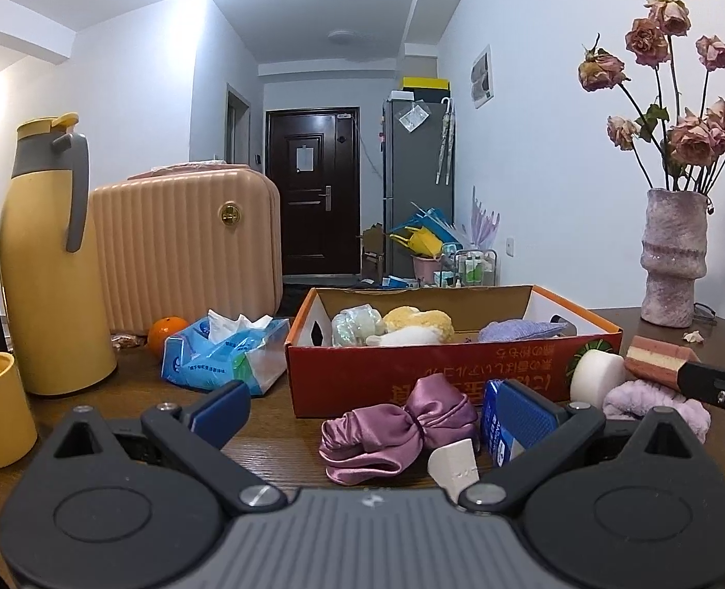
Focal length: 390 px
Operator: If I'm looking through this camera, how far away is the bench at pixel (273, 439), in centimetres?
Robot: 30.0 centimetres.
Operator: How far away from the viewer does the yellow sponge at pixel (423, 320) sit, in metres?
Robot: 0.435 metres.
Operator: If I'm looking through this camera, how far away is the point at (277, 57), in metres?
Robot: 3.851 metres.
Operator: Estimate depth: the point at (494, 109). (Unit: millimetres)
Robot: 1948 millimetres.
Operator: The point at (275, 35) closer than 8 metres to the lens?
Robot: Yes.
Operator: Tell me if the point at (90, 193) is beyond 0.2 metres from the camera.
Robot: Yes.
